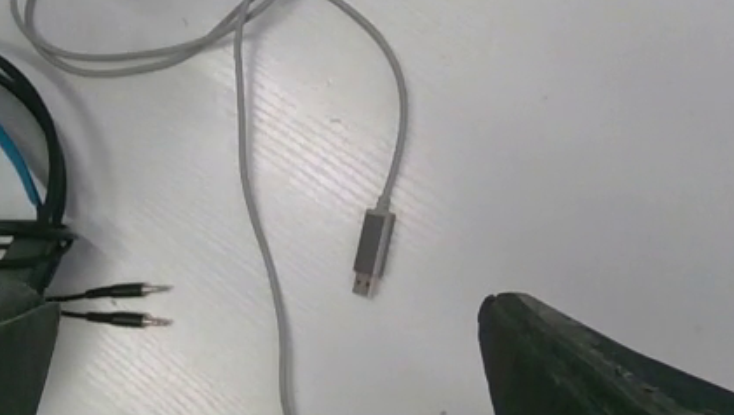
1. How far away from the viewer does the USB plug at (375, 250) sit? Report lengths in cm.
approximately 41.5 centimetres
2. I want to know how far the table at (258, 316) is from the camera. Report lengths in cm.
approximately 42.0 centimetres
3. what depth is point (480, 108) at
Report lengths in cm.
approximately 43.1 centimetres
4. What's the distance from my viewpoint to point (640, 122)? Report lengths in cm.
approximately 43.0 centimetres
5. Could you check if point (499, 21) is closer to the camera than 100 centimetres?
yes
